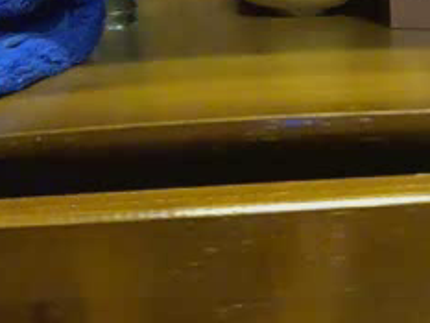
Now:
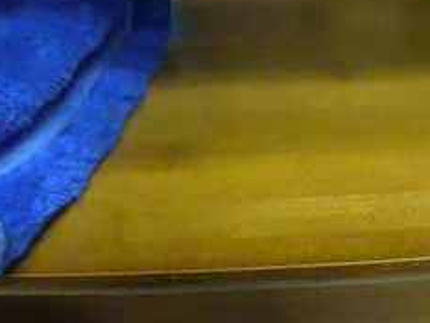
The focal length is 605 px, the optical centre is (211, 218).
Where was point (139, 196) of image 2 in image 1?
[32, 105]
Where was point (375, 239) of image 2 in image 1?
[266, 111]
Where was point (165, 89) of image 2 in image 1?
[88, 67]
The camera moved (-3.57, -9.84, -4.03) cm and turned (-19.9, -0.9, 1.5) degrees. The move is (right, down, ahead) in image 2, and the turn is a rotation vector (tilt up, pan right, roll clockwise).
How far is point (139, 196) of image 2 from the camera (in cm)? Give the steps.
Same point in image 1: (32, 105)
Lens distortion: too large to triangulate
Depth ≈ 21.3 cm
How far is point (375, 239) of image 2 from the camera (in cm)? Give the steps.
Same point in image 1: (266, 111)
Lens distortion: too large to triangulate
Depth ≈ 18.7 cm
